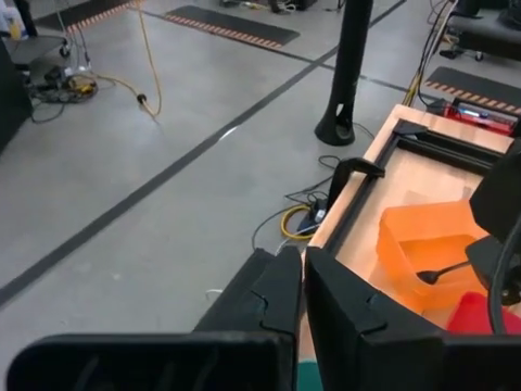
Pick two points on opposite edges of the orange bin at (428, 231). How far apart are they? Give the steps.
True size ≈ 14.3 cm
Edges: (428, 204), (438, 308)
Size in pixels = √((438 - 428)² + (308 - 204)²) = 104 px
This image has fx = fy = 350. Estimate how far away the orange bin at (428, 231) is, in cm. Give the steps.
Distance from the camera = focal length × true size / size in pixels = 350 × 14.3 / 104 = 48.1 cm
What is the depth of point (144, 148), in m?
2.049
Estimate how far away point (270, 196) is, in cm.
181.2
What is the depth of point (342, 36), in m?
1.828
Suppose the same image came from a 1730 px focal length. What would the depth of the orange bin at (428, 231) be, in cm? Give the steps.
Distance from the camera = focal length × true size / size in pixels = 1730 × 14.3 / 104 = 237.9 cm
